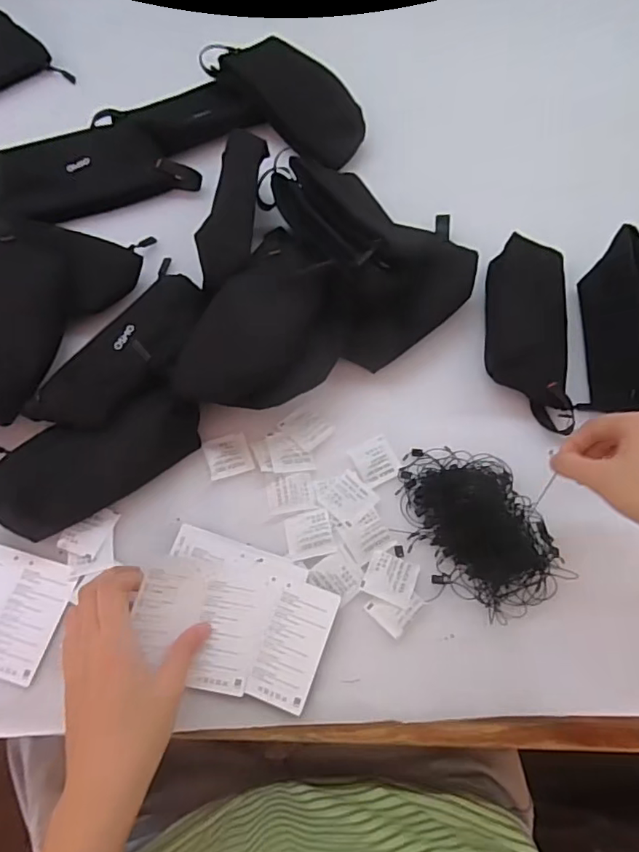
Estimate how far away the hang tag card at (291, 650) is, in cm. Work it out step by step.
Edges: (315, 587), (270, 706)
Actual size ≈ 9.8 cm
Apparent size = √((315 − 270)² + (706 − 587)²) = 127 px
Focal length ≈ 540 px
Depth = focal length × actual size ÷ apparent size = 540 × 9.8 ÷ 127 = 41.7 cm
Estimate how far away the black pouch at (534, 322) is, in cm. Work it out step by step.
Edges: (528, 238), (542, 427)
Actual size ≈ 19.2 cm
Apparent size = √((542 − 528)² + (427 − 238)²) = 190 px
Depth = focal length × actual size ÷ apparent size = 540 × 19.2 ÷ 190 = 54.6 cm
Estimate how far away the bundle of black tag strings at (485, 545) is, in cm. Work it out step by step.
Edges: (417, 448), (518, 617)
Actual size ≈ 16.8 cm
Apparent size = √((518 − 417)² + (617 − 448)²) = 197 px
Depth = focal length × actual size ÷ apparent size = 540 × 16.8 ÷ 197 = 46.1 cm
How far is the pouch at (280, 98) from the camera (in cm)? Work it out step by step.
Edges: (205, 50), (338, 169)
Actual size ≈ 21.6 cm
Apparent size = √((338 − 205)² + (169 − 50)²) = 178 px
Depth = focal length × actual size ÷ apparent size = 540 × 21.6 ÷ 178 = 65.5 cm
